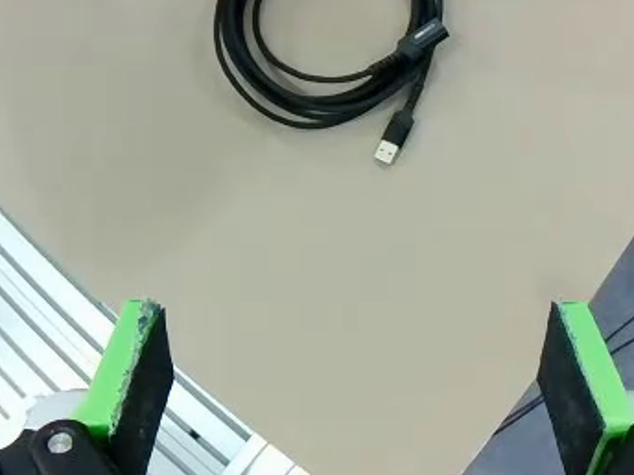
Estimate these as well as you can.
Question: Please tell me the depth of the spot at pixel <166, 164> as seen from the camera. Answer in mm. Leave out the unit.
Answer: 442

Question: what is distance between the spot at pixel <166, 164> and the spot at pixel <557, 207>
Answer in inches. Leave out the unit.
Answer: 10.2

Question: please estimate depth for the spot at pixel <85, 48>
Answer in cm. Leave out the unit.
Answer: 46.1

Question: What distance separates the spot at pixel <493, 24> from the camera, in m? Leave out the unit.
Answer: 0.427

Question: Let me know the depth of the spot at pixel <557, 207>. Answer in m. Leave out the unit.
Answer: 0.409

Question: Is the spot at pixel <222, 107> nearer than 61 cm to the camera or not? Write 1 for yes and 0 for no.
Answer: 1

